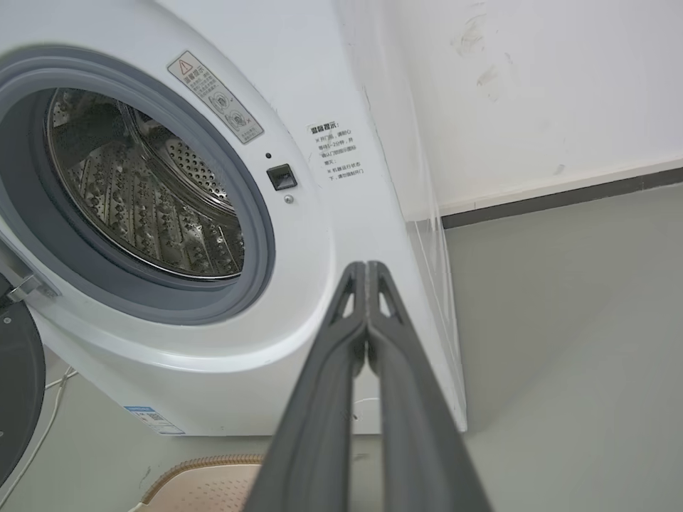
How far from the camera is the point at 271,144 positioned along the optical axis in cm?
30.4

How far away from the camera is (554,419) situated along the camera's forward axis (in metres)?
0.509

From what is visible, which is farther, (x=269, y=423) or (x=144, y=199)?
(x=144, y=199)

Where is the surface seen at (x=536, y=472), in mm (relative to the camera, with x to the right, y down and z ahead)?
(271, 302, 467)

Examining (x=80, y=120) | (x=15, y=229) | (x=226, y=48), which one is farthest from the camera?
(x=80, y=120)

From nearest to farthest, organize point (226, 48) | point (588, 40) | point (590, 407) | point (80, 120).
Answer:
point (226, 48) < point (590, 407) < point (80, 120) < point (588, 40)

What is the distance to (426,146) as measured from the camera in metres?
0.857

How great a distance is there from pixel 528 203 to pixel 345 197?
766 mm

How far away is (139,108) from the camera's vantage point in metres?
0.301

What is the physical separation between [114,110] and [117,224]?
0.220m

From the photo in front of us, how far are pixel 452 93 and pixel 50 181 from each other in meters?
0.753

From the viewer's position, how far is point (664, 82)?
2.165ft

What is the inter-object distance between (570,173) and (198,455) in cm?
103.9

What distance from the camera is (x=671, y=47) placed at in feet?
2.040

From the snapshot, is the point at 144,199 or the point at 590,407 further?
the point at 144,199

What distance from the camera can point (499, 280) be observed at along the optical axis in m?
0.762

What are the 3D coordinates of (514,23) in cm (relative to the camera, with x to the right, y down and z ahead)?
(34.3, -46.6, 66.3)

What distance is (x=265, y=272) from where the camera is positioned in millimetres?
400

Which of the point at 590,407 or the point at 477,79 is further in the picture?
the point at 477,79

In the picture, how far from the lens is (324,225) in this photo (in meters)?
0.337

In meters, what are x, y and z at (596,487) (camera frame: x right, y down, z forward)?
(0.331, 0.303, 0.426)

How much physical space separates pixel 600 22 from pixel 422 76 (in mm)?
355

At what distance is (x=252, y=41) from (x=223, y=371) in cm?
43.2
